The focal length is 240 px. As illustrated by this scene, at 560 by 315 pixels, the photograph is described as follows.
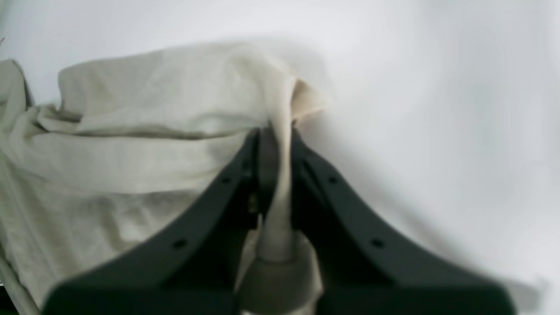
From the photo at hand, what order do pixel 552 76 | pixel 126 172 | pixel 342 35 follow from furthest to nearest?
pixel 126 172 → pixel 342 35 → pixel 552 76

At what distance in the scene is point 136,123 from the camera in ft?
0.57

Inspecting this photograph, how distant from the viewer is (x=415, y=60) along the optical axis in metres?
0.11

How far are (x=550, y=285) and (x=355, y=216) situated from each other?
0.287 ft

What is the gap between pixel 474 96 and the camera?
9.8 centimetres

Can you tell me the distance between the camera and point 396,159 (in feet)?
0.37

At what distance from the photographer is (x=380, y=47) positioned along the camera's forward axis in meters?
0.12

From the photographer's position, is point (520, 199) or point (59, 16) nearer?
point (520, 199)

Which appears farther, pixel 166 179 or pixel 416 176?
pixel 166 179

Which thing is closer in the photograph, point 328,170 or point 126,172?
point 328,170

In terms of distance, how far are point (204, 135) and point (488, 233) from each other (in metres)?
0.15

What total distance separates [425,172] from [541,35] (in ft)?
0.22

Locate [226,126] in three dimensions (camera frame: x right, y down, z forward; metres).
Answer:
(-0.033, -0.019, 0.146)

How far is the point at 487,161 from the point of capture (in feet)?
0.32

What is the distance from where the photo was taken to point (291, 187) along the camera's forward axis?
9.7 cm

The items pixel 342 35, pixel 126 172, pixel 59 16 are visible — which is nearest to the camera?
pixel 342 35

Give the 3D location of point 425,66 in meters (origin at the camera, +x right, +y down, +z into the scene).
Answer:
(0.065, -0.041, 0.107)

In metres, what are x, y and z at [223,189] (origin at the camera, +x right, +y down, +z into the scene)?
(-0.019, 0.011, 0.079)

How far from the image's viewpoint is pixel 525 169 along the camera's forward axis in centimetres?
9.1

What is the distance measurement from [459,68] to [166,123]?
166mm

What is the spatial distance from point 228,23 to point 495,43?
0.459 ft

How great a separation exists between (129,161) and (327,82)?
151mm

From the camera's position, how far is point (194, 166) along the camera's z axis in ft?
0.51
